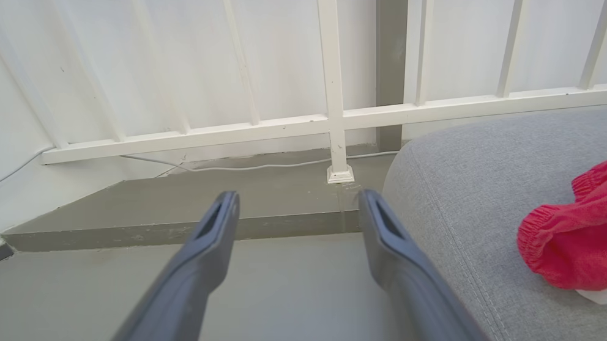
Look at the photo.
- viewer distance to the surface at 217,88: 954 mm
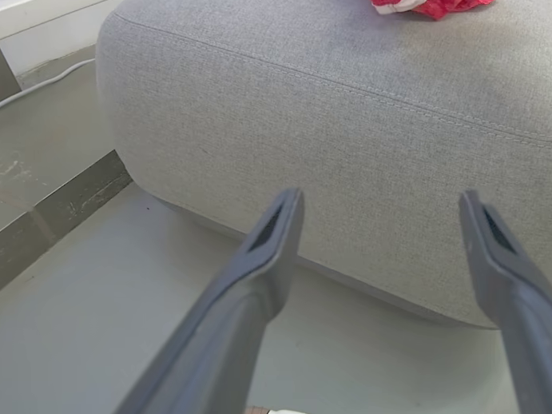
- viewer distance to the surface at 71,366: 501 mm
